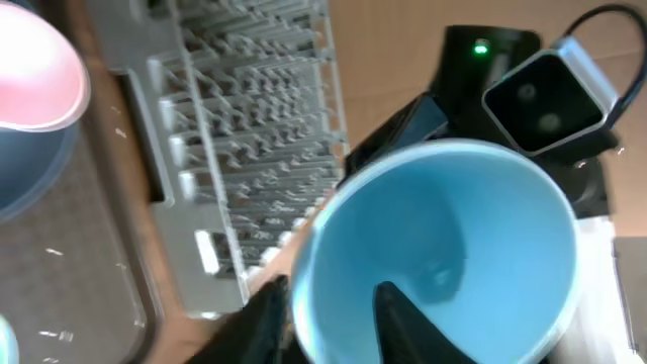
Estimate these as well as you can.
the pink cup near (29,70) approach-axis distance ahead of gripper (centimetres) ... 15.2
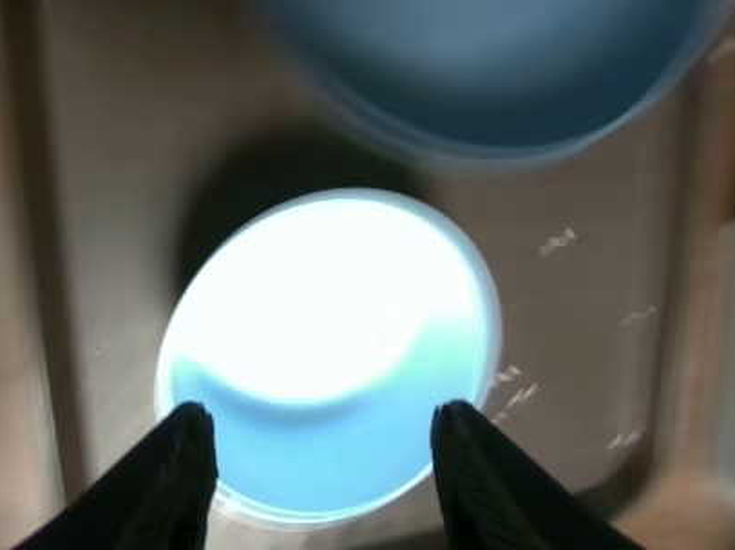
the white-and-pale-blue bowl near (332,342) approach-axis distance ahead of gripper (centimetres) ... 13.5
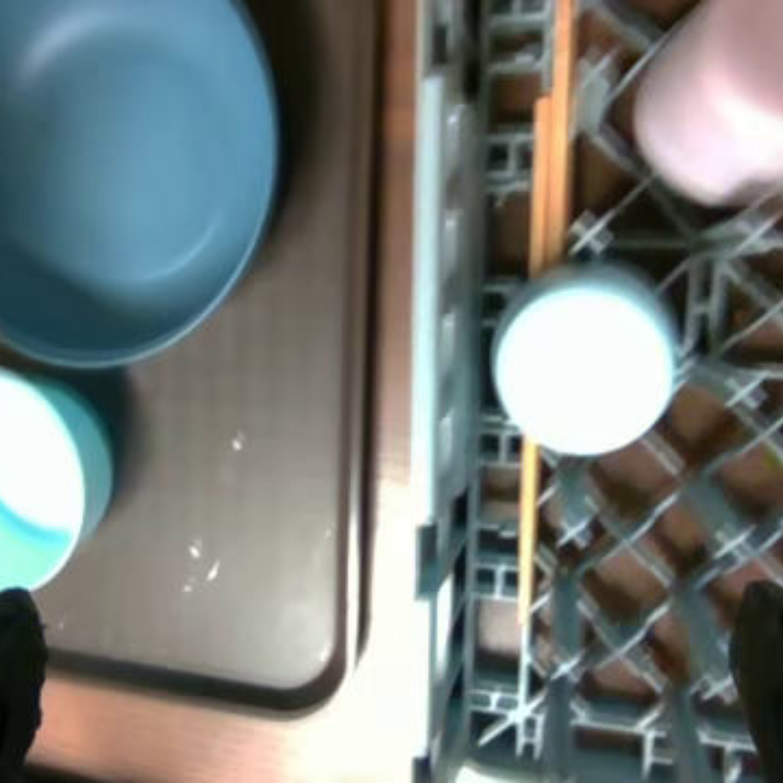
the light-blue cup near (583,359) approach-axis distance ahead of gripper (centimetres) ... 14.1
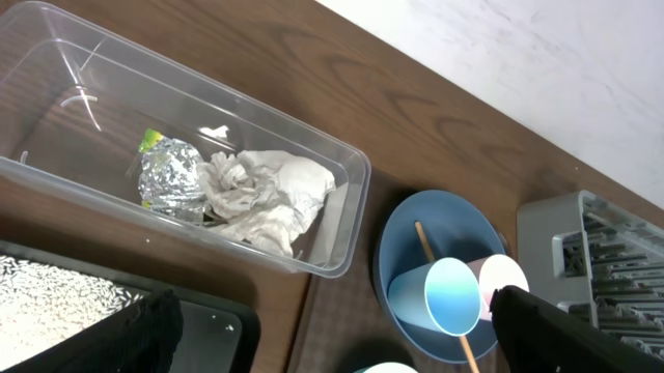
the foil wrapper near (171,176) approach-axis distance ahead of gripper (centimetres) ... 22.2
